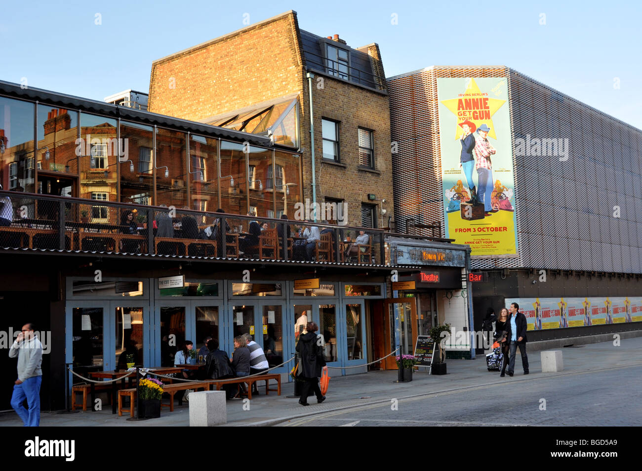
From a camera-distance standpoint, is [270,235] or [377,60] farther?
[377,60]

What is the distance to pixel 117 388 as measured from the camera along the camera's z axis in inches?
579

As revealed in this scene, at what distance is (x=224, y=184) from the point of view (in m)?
20.8

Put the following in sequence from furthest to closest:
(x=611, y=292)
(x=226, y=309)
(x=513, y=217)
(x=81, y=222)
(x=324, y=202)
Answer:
(x=611, y=292) > (x=513, y=217) > (x=324, y=202) > (x=226, y=309) > (x=81, y=222)

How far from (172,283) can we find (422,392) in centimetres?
642

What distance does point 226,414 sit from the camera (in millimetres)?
12484

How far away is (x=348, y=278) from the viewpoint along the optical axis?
22.2 m

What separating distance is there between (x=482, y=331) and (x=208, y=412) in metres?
17.5

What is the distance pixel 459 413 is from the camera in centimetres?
1137

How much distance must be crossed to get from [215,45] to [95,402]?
16.5 metres

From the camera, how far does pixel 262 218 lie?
18359 mm

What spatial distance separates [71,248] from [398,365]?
1002cm

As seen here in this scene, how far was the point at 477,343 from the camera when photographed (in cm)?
2689

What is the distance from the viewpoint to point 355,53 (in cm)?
2680

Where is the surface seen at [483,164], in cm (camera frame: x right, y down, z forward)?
(661, -288, 2794)

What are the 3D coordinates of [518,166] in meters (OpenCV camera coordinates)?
(8.20, -2.88, 28.53)

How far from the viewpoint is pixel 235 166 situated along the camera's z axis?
830 inches

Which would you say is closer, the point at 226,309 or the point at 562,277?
the point at 226,309

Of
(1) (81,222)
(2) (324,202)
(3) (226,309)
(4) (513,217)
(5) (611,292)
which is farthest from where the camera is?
(5) (611,292)

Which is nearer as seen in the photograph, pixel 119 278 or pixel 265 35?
pixel 119 278

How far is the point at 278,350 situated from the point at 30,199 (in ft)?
27.7

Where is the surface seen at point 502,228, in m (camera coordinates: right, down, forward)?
(7.39, -0.28, 27.84)

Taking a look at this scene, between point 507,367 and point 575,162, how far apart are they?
1545cm
